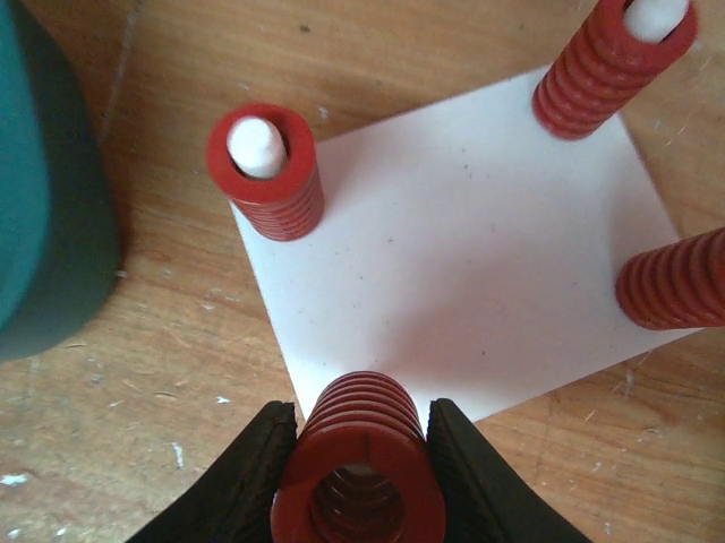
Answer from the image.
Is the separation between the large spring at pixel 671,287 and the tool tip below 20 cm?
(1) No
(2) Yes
2

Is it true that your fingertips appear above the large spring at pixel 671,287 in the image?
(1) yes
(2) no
2

